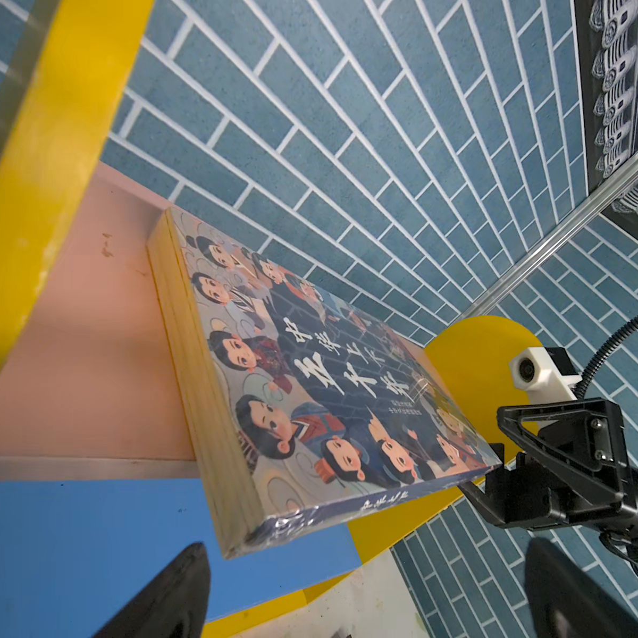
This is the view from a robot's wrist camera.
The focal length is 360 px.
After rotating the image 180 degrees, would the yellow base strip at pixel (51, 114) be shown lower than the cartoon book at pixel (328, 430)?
yes
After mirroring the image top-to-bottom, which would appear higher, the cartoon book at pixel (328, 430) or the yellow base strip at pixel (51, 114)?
the cartoon book
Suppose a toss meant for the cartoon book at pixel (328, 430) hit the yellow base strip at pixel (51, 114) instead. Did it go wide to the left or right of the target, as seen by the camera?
left
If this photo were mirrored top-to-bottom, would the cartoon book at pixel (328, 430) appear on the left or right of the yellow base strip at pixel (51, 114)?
right
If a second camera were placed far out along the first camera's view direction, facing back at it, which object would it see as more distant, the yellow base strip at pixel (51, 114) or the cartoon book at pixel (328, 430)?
the yellow base strip
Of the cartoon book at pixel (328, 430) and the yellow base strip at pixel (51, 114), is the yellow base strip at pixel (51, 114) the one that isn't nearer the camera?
no
